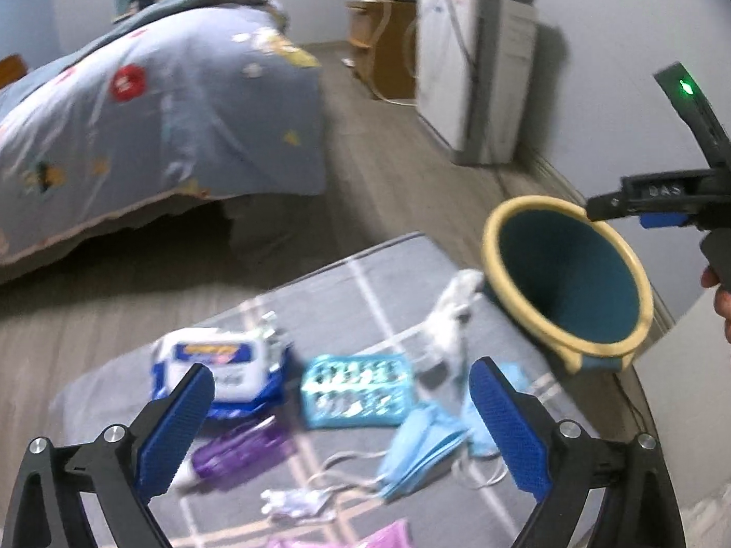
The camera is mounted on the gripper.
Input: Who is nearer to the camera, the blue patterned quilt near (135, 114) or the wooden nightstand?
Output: The blue patterned quilt
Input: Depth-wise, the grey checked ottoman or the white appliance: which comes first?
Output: The grey checked ottoman
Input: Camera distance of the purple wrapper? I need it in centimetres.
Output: 22.0 cm
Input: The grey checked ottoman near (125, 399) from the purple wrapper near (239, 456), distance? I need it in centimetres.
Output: 16.2 cm
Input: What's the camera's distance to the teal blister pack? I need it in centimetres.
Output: 27.1 cm
